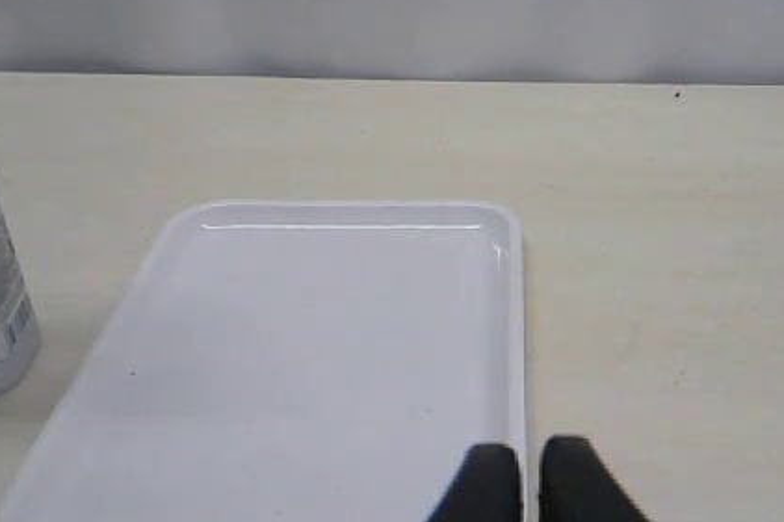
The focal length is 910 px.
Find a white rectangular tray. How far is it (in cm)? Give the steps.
Location: (281, 396)
Edge pixels: (64, 397), (522, 397)
Apparent size = 522 - 64 = 458 px
True size: about 20.2 cm
Distance from the camera = focal length * true size / apparent size = 910 * 20.2 / 458 = 40.1 cm
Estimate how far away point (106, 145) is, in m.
0.629
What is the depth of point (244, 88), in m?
0.722
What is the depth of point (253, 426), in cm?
39.6
